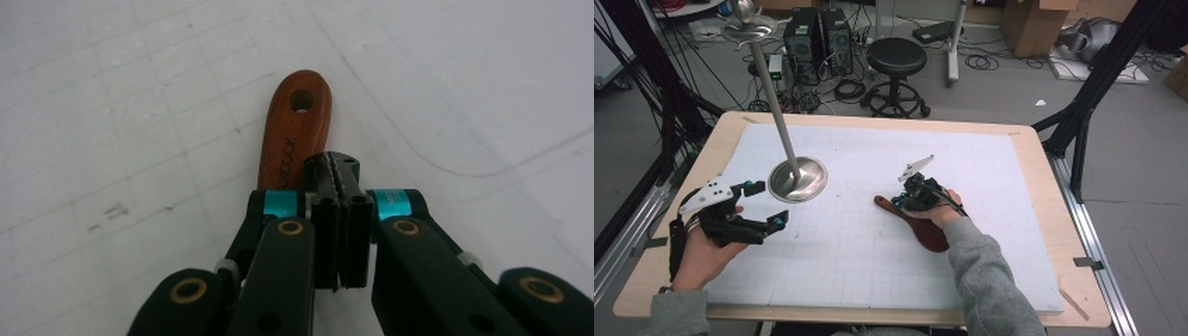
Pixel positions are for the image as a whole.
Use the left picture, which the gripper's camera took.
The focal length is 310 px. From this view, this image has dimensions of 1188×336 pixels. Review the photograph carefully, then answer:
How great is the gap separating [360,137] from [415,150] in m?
0.021

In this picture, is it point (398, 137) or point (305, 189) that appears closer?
point (305, 189)

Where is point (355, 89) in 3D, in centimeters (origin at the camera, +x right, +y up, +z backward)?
(2.5, 3.3, -13.0)

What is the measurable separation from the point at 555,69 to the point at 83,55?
0.705 feet

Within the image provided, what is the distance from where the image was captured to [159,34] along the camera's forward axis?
149 mm

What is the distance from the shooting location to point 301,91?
0.333 ft

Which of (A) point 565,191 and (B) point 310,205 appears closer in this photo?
(B) point 310,205

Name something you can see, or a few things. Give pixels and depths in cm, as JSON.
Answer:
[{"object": "wooden spoon", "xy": [293, 140], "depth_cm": 9.6}]

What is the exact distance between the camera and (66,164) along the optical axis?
12.4 centimetres

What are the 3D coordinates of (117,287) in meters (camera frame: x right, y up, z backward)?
(-0.062, -0.042, -0.105)

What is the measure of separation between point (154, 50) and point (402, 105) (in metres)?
0.117

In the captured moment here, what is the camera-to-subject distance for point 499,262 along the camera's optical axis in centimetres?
10.1

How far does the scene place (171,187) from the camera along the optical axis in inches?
4.64

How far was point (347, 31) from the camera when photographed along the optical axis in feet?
0.468

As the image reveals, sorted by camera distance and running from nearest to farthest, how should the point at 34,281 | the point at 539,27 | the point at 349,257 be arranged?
the point at 349,257
the point at 34,281
the point at 539,27

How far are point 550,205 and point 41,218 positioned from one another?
0.188m

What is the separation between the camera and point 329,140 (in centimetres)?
12.1

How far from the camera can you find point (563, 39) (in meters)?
0.134
